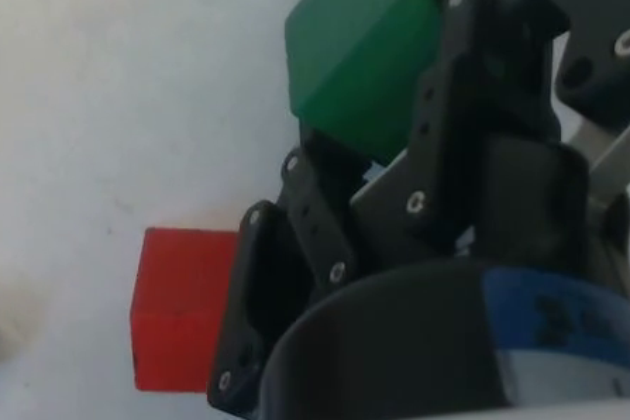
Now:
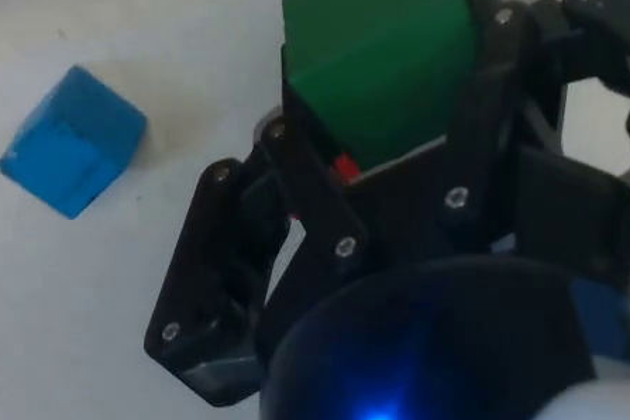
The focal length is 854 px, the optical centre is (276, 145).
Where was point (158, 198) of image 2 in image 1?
[47, 378]
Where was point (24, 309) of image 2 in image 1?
out of view
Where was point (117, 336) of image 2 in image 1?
out of view
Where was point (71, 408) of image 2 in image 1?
out of view
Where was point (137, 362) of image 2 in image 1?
out of view
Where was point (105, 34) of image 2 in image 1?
out of view
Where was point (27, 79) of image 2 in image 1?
out of view
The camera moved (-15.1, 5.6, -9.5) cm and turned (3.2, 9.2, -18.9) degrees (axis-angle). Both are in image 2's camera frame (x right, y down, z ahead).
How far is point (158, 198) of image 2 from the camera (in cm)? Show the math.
Same point in image 1: (47, 378)
Lens distortion: small
With the camera's turn undone = (47, 378) rotated by (-3.2, -9.2, 18.9) degrees = (-189, 328)
Disparity in x = -189 − 158 = -347 px
Pixels from centre = -189 − 276 = -465 px
Depth = (focal length × move right − pixels from centre × move ahead) ÷ disparity = (854 × (-15.1) − (-465) × (-9.5)) ÷ (-347) = (-12895.4 − 4417.5) ÷ (-347) = -17312.9 ÷ (-347) = 49.9 cm
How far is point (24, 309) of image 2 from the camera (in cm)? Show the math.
Same point in image 1: out of view, so can't triangulate
Depth ≈ 56.4 cm
